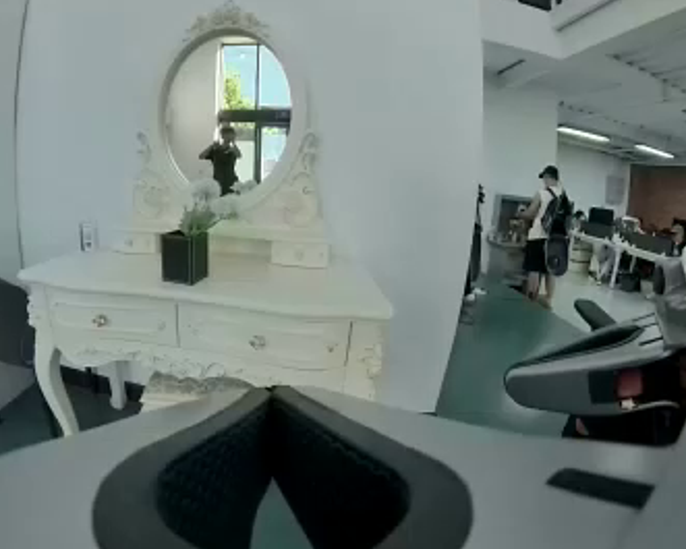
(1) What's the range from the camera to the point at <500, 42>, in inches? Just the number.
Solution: 92.5
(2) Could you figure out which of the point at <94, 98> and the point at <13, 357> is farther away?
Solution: point at <94, 98>
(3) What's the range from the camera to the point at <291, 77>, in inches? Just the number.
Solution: 34.4
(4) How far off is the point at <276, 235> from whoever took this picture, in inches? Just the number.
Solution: 35.4
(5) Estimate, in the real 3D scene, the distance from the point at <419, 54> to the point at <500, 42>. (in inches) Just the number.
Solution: 88.9
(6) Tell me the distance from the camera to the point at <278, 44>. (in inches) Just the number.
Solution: 32.8
